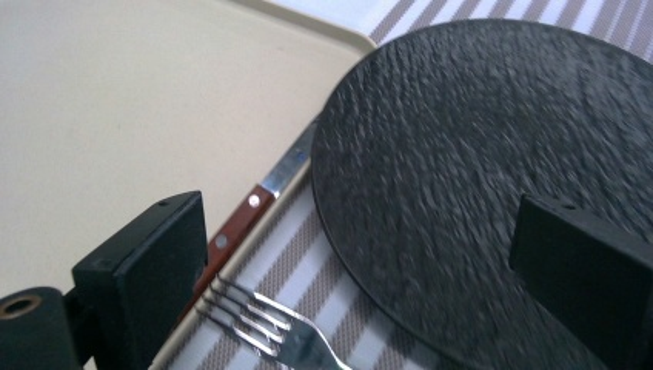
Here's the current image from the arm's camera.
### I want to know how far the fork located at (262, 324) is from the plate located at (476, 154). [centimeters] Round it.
14cm

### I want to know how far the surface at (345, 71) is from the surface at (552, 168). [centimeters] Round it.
14cm

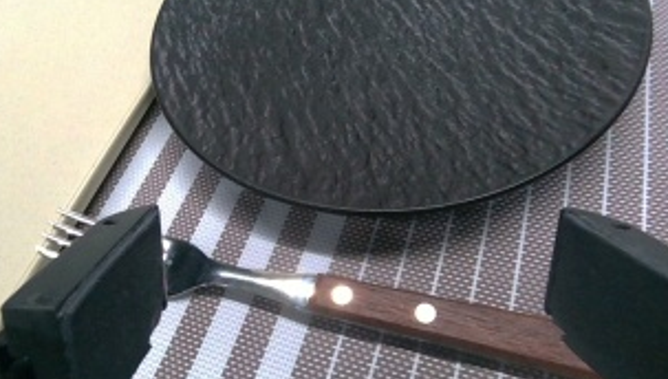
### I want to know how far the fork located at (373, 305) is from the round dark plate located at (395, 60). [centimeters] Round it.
11cm

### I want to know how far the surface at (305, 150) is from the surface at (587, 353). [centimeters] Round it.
12cm

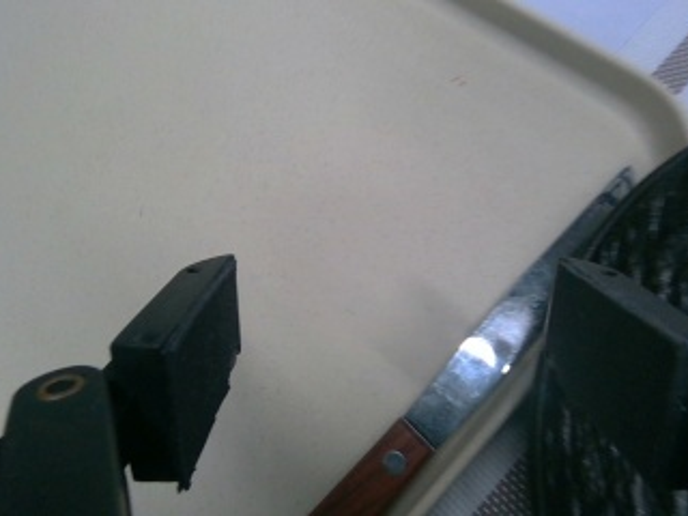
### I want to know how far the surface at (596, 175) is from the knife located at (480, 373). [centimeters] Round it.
8cm

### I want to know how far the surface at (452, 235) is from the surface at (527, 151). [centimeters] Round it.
4cm

